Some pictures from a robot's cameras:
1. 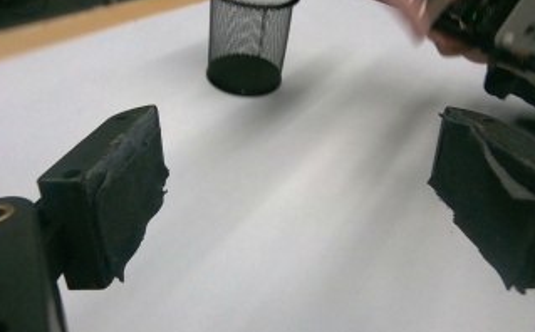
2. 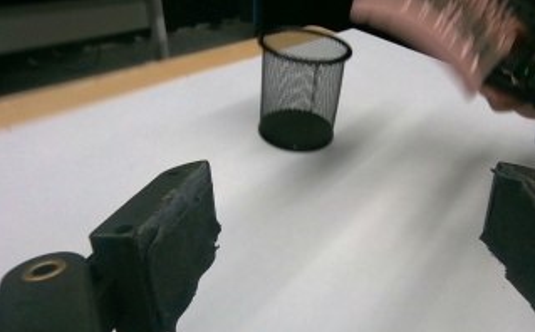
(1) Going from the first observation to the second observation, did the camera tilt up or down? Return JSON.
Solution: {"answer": "up"}
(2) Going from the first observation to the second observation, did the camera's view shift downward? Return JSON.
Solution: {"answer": "no"}
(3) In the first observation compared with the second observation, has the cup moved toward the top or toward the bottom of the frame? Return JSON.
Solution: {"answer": "toward the top"}
